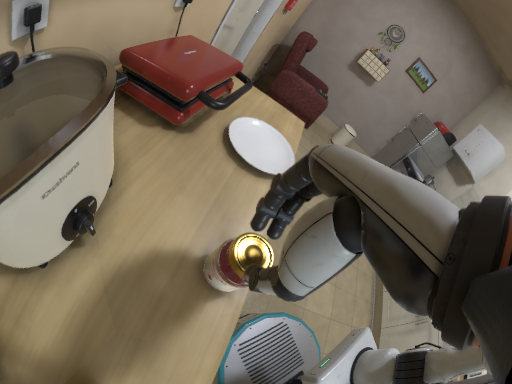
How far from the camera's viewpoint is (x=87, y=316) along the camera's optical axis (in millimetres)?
177

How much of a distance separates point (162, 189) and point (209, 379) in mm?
325

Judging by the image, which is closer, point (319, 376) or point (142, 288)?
point (142, 288)

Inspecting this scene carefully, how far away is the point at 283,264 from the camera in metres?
0.123

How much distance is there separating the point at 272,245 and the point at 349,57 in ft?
8.876

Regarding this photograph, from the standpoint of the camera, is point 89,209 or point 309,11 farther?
point 309,11

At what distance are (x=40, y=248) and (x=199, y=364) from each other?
0.862 ft

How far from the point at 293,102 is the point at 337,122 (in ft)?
3.973

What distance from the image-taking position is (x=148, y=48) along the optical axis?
0.351 meters

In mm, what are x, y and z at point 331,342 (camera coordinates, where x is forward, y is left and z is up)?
(1250, -594, -1184)

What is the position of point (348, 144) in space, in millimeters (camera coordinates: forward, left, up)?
(3203, -1568, 805)

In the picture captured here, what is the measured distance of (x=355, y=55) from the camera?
2226 millimetres

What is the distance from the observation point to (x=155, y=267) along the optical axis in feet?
0.887

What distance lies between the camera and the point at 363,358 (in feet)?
1.354

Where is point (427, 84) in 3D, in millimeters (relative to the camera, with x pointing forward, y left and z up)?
(2004, -2527, 1584)

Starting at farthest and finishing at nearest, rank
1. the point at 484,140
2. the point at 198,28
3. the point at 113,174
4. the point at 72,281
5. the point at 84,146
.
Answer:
1. the point at 484,140
2. the point at 198,28
3. the point at 113,174
4. the point at 72,281
5. the point at 84,146

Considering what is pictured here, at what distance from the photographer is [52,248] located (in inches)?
6.34

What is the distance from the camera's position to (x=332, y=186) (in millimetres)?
119

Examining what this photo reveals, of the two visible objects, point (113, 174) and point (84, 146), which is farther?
point (113, 174)

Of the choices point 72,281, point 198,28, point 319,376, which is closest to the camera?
point 72,281

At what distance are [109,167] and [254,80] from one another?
304.3 centimetres

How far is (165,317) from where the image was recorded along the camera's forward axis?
23.8cm

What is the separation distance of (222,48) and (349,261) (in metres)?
2.060
